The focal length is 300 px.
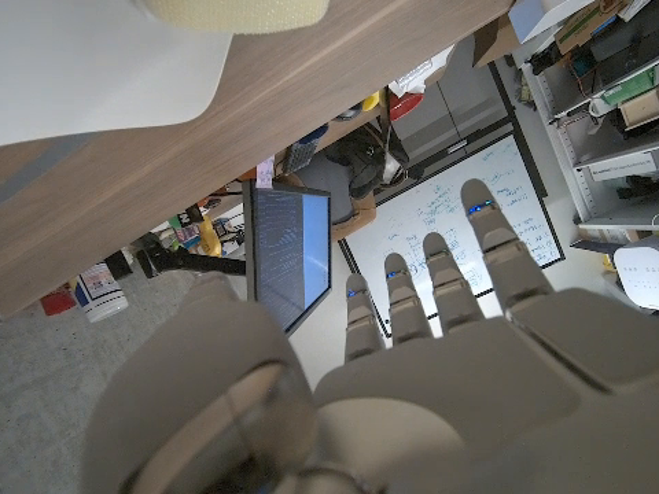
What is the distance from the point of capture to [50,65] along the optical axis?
0.172m

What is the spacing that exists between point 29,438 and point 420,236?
189.1 centimetres

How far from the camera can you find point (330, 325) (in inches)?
92.76

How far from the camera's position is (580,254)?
2.086 metres

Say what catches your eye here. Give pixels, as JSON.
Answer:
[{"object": "sponge", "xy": [235, 13]}]

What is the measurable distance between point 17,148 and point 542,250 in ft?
7.448

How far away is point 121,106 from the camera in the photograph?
0.217 metres

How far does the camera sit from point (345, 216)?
189.0cm

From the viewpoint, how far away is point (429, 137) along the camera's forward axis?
6.932 feet

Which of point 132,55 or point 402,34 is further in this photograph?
point 402,34

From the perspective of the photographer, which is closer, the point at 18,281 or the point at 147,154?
the point at 147,154

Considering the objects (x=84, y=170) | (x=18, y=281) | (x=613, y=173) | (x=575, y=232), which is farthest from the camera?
(x=575, y=232)

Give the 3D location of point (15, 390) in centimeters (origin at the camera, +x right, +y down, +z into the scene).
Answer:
(-85.1, 36.0, 83.9)

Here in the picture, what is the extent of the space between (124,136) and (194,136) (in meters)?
0.070

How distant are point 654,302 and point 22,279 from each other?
7.376ft

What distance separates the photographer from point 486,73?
2017mm

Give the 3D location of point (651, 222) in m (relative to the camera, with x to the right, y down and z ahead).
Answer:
(1.518, -0.102, 1.391)

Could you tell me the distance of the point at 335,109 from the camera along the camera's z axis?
0.454m
